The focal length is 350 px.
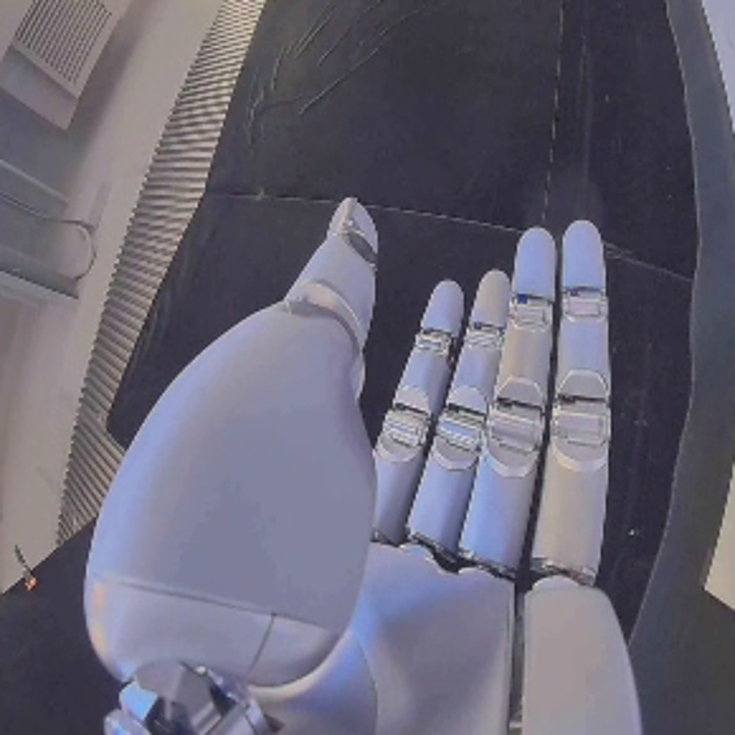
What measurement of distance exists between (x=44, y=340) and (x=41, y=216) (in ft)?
2.010

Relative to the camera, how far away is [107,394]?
41.56 inches

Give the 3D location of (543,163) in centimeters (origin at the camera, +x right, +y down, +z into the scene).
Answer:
(39.4, -35.0, 64.7)

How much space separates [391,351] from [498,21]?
0.794 m

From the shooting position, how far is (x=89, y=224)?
1.212 meters

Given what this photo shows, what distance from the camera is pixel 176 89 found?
123.6 centimetres

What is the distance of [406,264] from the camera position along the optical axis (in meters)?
0.722

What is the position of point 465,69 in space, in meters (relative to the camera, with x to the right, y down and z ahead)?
(0.265, -0.606, 0.733)

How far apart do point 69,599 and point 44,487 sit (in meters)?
1.060

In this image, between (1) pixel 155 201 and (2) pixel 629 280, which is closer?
(2) pixel 629 280

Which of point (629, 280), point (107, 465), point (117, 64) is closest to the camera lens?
point (629, 280)

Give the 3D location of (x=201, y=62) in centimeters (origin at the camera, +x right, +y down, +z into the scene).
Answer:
(-71.6, -108.5, 115.5)

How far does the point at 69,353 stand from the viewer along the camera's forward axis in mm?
1159

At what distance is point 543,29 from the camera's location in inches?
26.47

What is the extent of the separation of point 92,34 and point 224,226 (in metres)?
1.547

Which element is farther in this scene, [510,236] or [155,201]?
[155,201]

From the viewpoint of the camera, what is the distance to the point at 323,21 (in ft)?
2.999

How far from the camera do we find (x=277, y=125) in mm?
906

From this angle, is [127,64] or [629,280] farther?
[127,64]

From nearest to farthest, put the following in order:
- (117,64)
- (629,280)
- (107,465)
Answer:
(629,280), (107,465), (117,64)

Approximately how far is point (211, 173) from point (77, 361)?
0.912 metres

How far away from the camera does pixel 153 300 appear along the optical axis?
970 millimetres

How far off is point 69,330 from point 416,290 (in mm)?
1524
